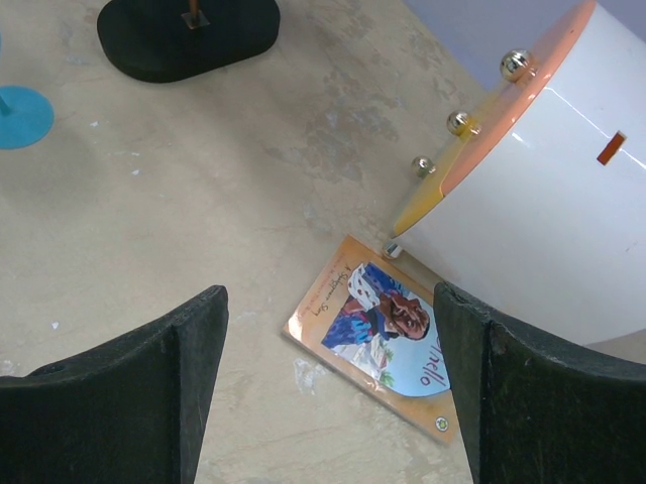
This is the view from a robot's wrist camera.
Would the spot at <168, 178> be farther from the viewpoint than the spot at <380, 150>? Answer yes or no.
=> No.
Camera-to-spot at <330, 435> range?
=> Roughly 37 cm.
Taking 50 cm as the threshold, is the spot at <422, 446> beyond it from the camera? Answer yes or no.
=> No.
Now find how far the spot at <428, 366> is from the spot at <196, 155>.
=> Roughly 33 cm.
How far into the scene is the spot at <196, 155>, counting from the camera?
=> Roughly 43 cm.
